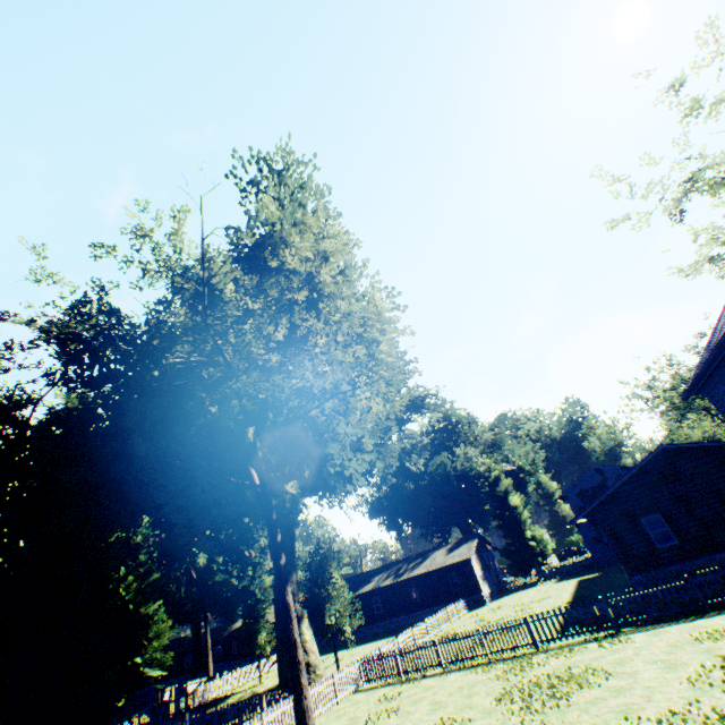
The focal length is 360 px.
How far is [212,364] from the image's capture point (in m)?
14.9

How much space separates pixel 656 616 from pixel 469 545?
91.0 feet

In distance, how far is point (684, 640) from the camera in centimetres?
1245

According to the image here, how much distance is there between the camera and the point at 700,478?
65.5ft

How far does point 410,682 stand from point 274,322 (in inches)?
739

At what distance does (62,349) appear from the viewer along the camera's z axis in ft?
57.0

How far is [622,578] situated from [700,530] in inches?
449

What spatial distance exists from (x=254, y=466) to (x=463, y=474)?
140ft

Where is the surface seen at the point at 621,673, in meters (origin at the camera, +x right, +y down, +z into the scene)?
(8.21, 9.86, 11.50)

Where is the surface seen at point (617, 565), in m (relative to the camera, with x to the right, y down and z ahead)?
(24.53, 19.53, 34.81)

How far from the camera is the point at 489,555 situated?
4550cm

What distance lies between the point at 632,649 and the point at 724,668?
13.1 ft

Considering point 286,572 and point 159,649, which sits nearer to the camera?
point 286,572

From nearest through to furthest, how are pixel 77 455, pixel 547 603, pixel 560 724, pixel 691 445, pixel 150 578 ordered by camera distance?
pixel 560 724 → pixel 77 455 → pixel 691 445 → pixel 547 603 → pixel 150 578

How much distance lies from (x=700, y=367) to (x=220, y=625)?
8568 centimetres

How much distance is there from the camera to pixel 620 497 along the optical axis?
2145 centimetres

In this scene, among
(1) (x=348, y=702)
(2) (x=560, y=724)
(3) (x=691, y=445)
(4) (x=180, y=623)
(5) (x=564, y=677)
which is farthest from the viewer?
(4) (x=180, y=623)

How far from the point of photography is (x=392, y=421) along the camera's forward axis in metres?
27.9

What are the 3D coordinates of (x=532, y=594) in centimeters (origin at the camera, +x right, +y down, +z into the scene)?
(1609, 2187, 3422)

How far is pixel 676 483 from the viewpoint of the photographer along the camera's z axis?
66.9ft

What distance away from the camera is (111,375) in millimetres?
18766

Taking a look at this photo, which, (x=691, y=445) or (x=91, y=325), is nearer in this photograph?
(x=91, y=325)

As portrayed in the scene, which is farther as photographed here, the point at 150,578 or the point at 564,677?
the point at 150,578
